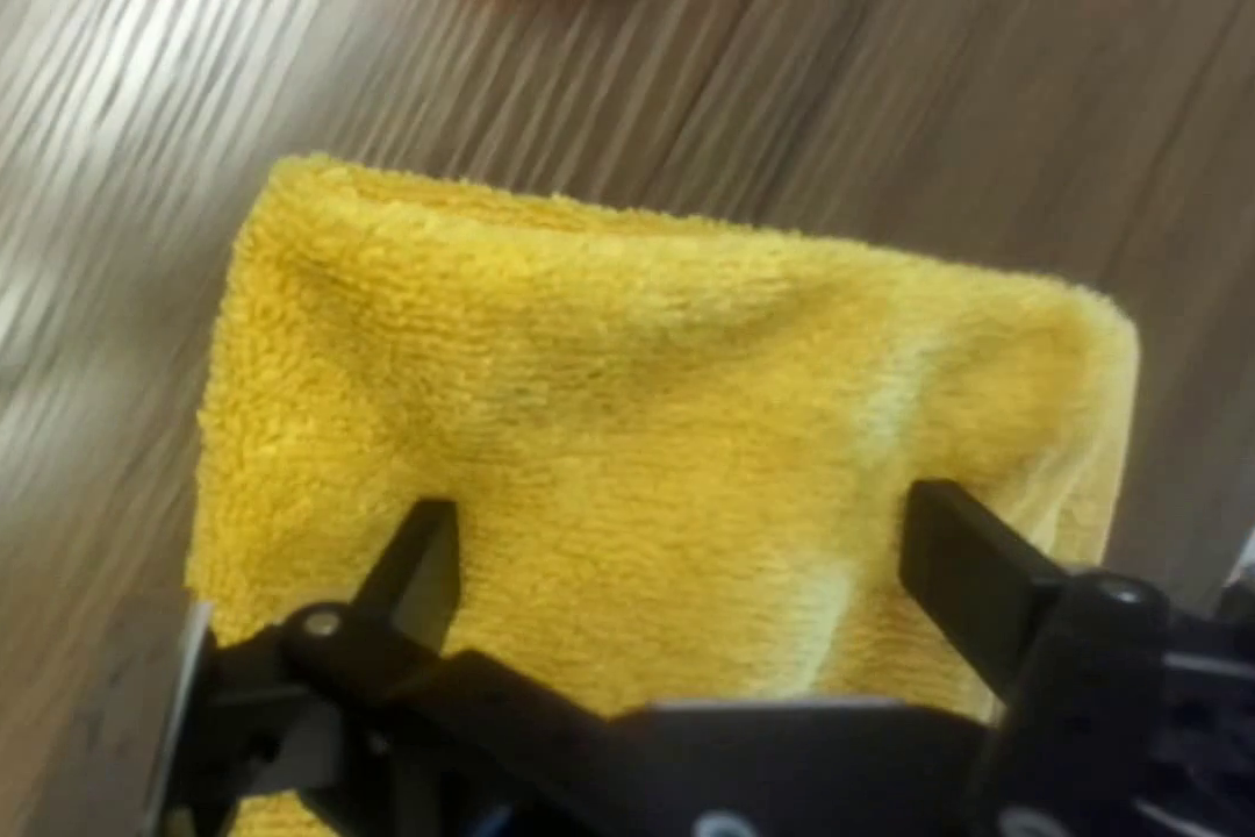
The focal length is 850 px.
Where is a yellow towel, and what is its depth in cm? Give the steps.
Location: (604, 430)
Edges: (204, 391), (1107, 539)
Apparent size = √((1107 - 204)² + (539 - 391)²) = 915 px
Actual size ≈ 17.2 cm
Depth = focal length × actual size / apparent size = 850 × 17.2 / 915 = 16.0 cm
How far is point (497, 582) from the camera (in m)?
0.159
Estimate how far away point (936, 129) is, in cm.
17.2
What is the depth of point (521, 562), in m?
0.158
